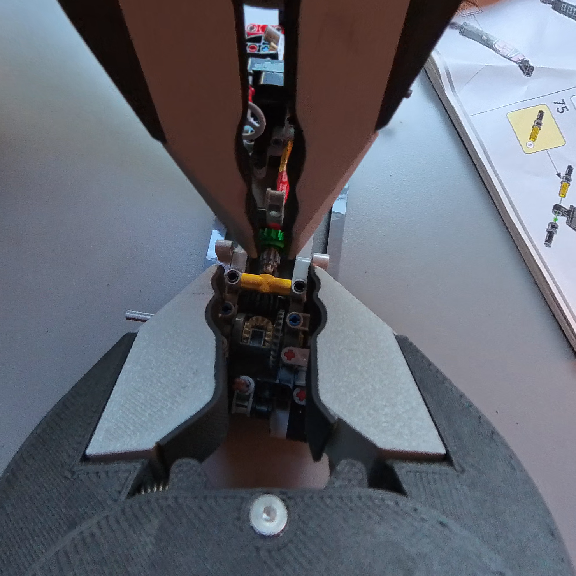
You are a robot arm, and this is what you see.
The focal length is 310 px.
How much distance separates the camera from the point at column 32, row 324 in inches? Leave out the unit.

6.4

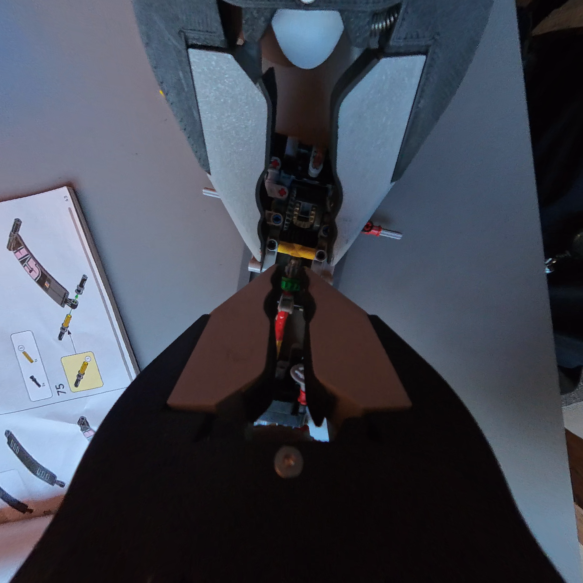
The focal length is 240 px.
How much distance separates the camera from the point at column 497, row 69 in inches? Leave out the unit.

6.4

